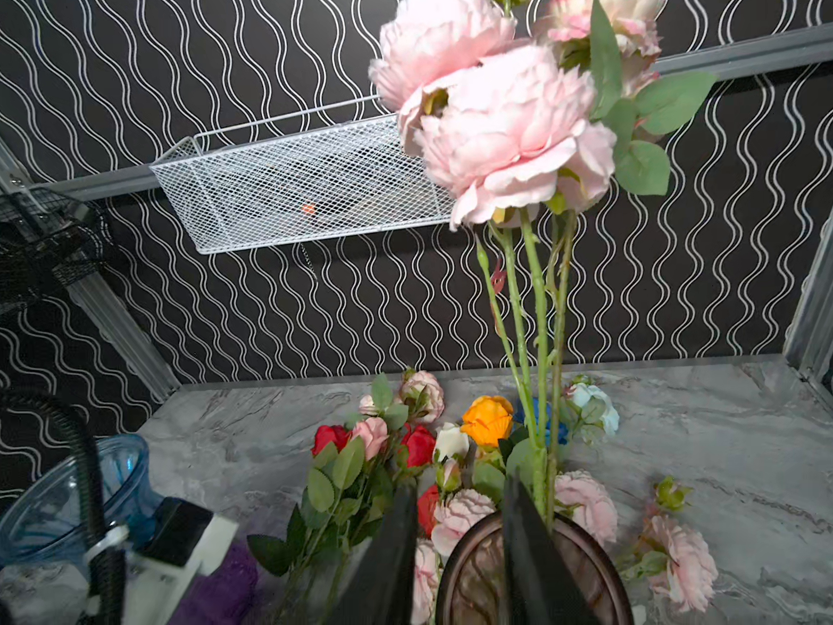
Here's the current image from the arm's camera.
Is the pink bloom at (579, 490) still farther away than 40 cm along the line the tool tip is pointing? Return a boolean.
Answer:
False
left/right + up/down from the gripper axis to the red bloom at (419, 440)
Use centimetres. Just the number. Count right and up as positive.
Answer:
(-5.0, -29.1)
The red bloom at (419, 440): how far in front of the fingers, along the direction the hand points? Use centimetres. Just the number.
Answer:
28.7
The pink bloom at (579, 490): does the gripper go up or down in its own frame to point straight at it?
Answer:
down
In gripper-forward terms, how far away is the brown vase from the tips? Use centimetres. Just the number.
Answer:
5.0
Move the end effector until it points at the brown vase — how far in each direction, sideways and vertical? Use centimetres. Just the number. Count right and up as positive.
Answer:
(+0.9, -14.2)
